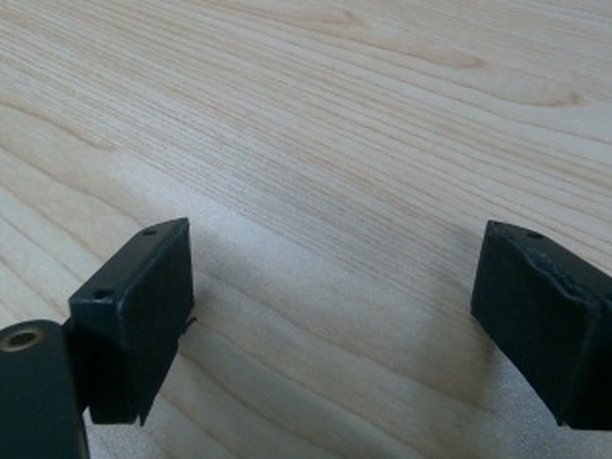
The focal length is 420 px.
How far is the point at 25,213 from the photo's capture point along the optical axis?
0.384 feet

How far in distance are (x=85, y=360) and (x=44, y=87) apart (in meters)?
0.119

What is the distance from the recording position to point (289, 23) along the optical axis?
157mm

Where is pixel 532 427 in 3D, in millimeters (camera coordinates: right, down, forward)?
(50, 44, 94)

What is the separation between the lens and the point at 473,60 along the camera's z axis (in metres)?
0.149

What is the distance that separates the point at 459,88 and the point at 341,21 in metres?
0.052

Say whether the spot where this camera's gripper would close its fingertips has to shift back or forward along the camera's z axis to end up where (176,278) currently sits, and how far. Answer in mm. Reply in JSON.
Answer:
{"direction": "back", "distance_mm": 31}

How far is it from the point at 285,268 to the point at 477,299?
0.049 m

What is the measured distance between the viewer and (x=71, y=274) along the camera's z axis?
0.356 feet

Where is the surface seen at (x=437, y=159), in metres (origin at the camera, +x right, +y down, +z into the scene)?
(0.040, -0.021, 0.128)

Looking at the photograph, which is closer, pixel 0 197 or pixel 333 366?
pixel 333 366

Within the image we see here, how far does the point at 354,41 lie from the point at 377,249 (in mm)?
85

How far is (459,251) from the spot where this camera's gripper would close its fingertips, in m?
0.037

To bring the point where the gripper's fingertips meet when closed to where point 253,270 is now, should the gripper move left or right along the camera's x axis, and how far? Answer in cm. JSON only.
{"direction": "left", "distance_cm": 1.9}

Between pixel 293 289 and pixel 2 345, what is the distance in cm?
6.4

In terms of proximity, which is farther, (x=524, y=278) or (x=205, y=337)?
(x=205, y=337)

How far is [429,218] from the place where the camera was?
118 millimetres

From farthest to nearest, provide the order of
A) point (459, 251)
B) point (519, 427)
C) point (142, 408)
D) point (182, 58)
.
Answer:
point (182, 58)
point (459, 251)
point (519, 427)
point (142, 408)

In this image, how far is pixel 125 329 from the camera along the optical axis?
62 mm

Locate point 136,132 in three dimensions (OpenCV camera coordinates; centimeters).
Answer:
(-5.4, -3.1, 13.2)

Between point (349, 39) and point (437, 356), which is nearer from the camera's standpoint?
point (437, 356)

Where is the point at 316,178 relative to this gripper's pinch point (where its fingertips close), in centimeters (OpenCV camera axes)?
(-0.2, -2.2, 1.2)

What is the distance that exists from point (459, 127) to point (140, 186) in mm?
101

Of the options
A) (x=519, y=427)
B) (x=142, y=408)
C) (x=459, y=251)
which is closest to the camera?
(x=142, y=408)

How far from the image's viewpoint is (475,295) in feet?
0.344

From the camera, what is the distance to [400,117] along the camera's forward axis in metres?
0.136

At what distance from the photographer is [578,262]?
0.246 feet
